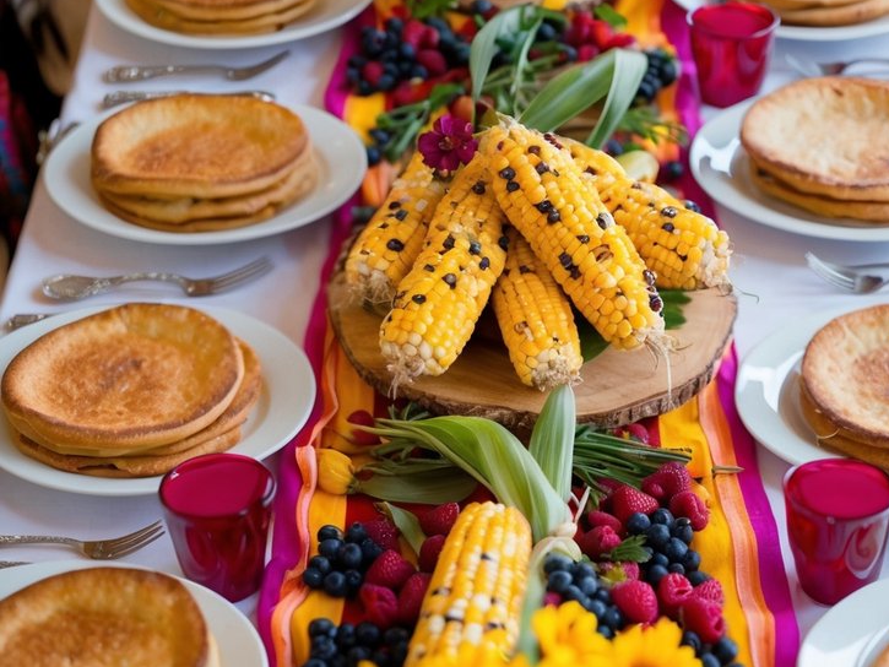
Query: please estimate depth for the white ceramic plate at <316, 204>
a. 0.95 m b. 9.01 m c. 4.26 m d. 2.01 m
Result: d. 2.01 m
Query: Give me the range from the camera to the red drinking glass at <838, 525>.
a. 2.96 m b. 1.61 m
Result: b. 1.61 m
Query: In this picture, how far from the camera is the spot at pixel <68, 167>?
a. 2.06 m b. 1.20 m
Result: a. 2.06 m
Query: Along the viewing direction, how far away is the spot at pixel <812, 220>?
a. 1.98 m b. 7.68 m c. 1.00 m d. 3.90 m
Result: a. 1.98 m
